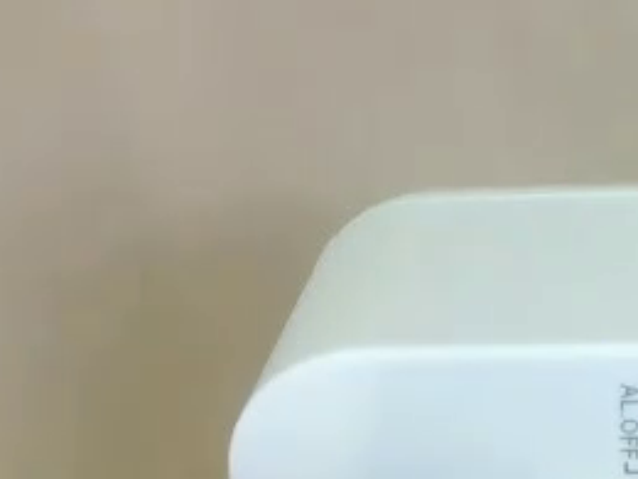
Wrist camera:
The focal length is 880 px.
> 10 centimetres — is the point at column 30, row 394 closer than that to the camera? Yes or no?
no
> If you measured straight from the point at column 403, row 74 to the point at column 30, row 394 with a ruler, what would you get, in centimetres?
17.9 centimetres
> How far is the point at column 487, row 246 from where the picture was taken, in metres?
0.099 metres
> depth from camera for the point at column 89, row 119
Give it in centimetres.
31.3 centimetres
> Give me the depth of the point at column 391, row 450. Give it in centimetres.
8.5 centimetres
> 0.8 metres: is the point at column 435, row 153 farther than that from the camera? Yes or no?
no
